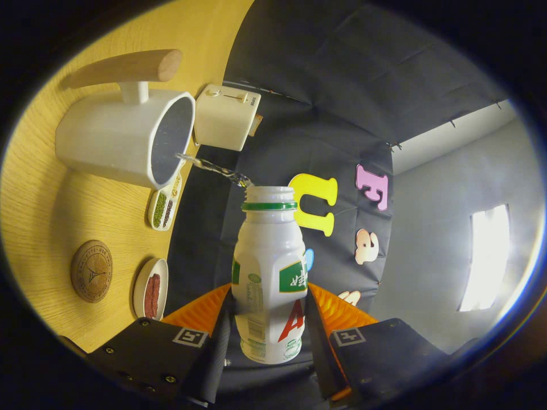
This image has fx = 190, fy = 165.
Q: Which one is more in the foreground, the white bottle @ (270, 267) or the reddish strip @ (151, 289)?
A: The white bottle
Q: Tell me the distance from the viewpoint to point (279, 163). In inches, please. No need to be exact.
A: 38 inches
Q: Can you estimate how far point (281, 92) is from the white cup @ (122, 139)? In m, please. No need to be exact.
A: 1.37 meters
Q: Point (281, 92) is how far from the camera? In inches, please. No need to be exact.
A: 44 inches
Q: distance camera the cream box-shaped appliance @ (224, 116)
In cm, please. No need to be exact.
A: 44 centimeters
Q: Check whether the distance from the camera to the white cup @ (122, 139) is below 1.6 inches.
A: No
